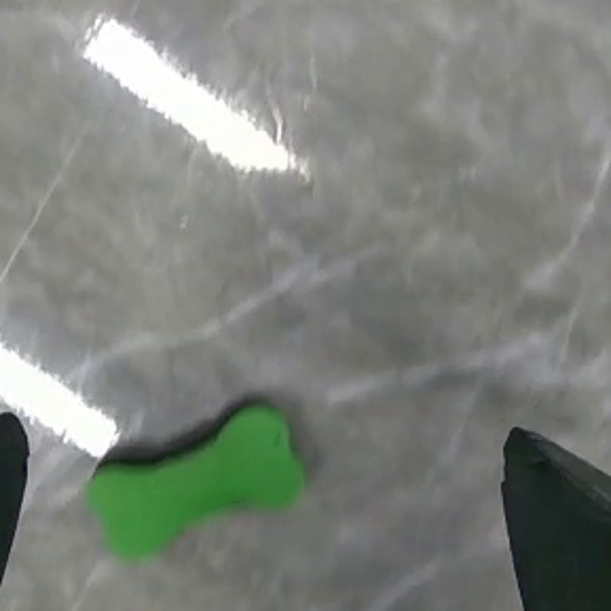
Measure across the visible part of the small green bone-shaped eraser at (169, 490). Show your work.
Real span ~ 7.0 cm
Edges: (100, 515), (291, 447)
Span in the image = sqrt((291 - 100)**2 + (515 - 447)**2) = 203 px
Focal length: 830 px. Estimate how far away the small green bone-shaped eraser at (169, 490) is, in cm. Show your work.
Distance from the camera = focal length * real span / span in the image = 830 * 7.0 / 203 = 28.6 cm
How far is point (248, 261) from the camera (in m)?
0.295
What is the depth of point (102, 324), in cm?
29.7
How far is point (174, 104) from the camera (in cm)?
28.5
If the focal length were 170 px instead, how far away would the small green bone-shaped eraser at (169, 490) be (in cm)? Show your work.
Distance from the camera = focal length * real span / span in the image = 170 * 7.0 / 203 = 5.9 cm
